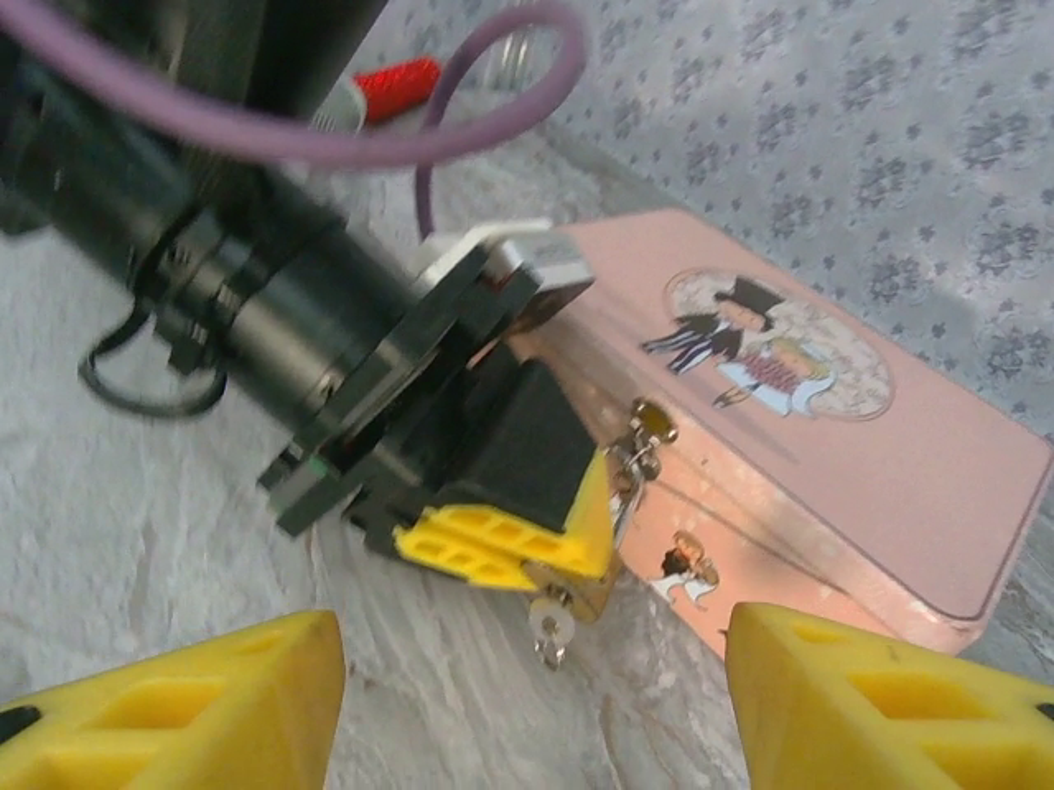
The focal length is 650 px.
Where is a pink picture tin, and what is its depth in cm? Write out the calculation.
Position in the image: (840, 484)
Opposite edges: (541, 328), (991, 615)
Span in the image = sqrt((991 - 541)^2 + (615 - 328)^2) = 534 px
Actual span: about 18.5 cm
Depth = focal length * actual span / span in the image = 650 * 18.5 / 534 = 22.5 cm
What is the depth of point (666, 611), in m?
0.276
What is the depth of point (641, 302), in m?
0.298
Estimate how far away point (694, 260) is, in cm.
34.9
